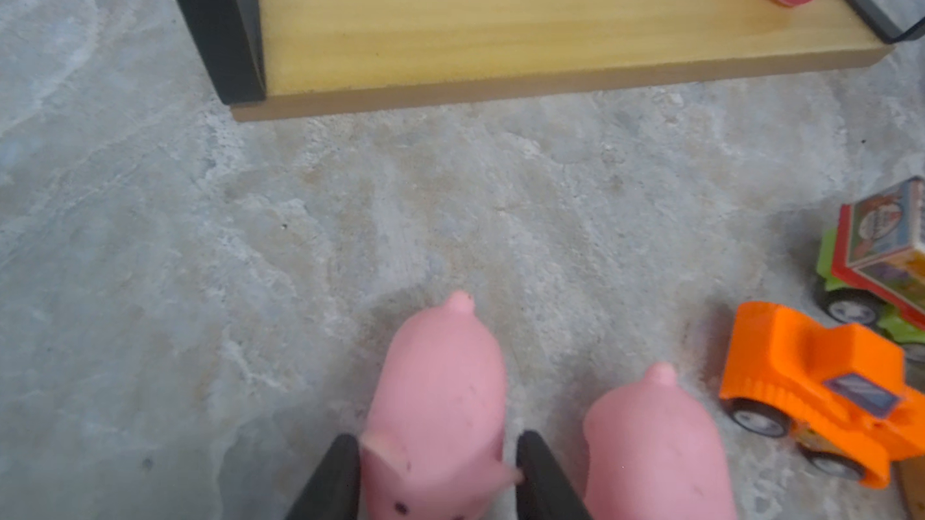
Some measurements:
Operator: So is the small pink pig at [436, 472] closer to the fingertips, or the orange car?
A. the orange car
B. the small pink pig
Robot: B
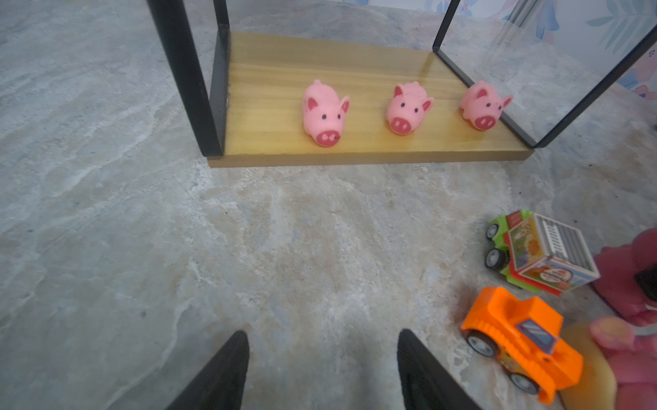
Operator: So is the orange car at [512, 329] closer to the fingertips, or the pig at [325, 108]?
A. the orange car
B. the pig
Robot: A
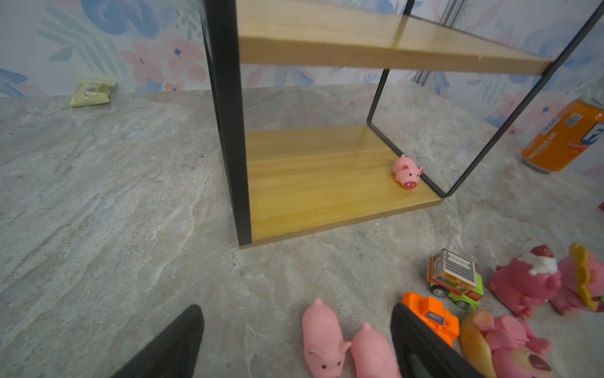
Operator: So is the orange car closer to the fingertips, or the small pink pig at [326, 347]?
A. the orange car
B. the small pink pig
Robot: B
